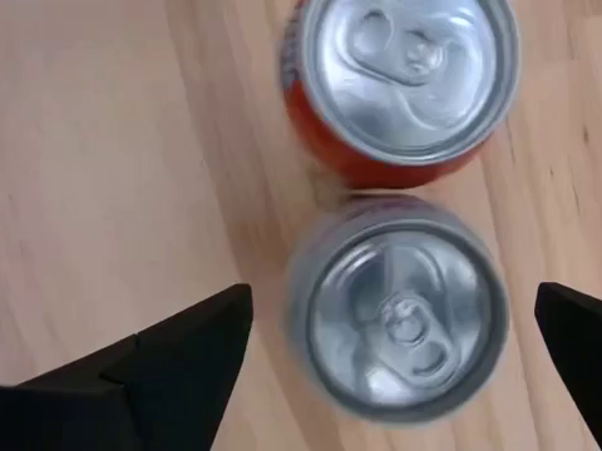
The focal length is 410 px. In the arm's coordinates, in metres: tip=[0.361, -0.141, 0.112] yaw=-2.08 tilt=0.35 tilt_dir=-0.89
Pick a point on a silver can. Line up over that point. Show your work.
Silver can: at (396, 312)
Where the gripper would land: (399, 297)
Offset right in the image ≈ -0.002 m
Offset up in the image ≈ -0.002 m
Image right, in the arm's axes = (cos(yaw), sin(yaw)) = (cos(-2.08), sin(-2.08)) = (-0.487, -0.873)
Image up, in the arm's axes = (-sin(yaw), cos(yaw)) = (0.873, -0.487)
Move = offset right × image right + offset up × image up = -0.002 × (-0.487, -0.873) + (-0.002) × (0.873, -0.487) = (-0.001, 0.003) m
Target = tip + move = (0.361, -0.141) + (-0.001, 0.003) = (0.360, -0.138) m
Length of the move = √((-0.001)² + 0.003²) = 0.003 m
Lined up already (within 0.02 m)? 0.003 < 0.02, so yes
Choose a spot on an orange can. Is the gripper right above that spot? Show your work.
Orange can: at (396, 78)
Where the gripper would land: (399, 297)
Offset right in the image ≈ -0.003 m
Offset up in the image ≈ 0.056 m
Image right, in the arm's axes = (cos(yaw), sin(yaw)) = (cos(-2.08), sin(-2.08)) = (-0.487, -0.873)
Image up, in the arm's axes = (-sin(yaw), cos(yaw)) = (0.873, -0.487)
Move = offset right × image right + offset up × image up = -0.003 × (-0.487, -0.873) + 0.056 × (0.873, -0.487) = (0.050, -0.025) m
Target = tip + move = (0.361, -0.141) + (0.050, -0.025) = (0.411, -0.166) m
Length of the move = √(0.050² + (-0.025)²) = 0.056 m
Lined up (within 0.02 m)? 0.056 ≥ 0.02, so no
